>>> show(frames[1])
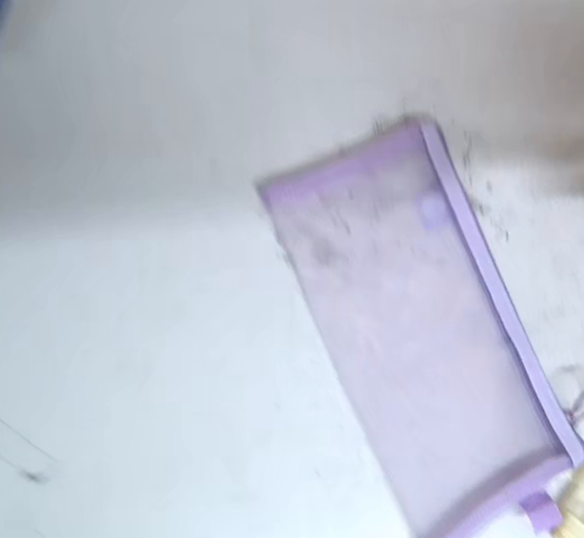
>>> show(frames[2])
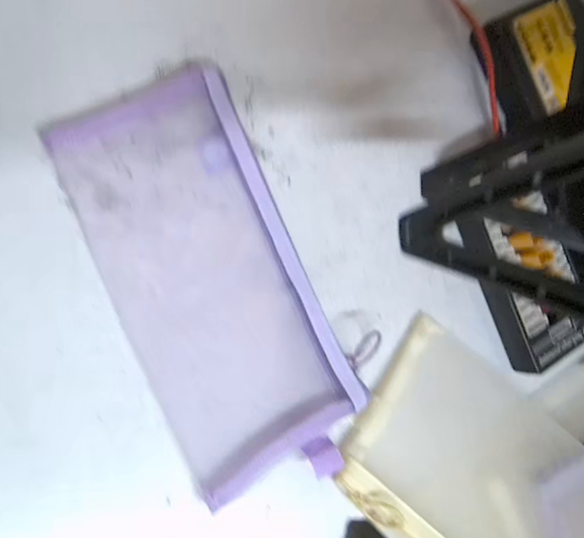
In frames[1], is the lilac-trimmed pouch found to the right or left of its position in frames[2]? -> Right.
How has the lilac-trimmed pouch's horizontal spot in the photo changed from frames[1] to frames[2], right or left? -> Left.
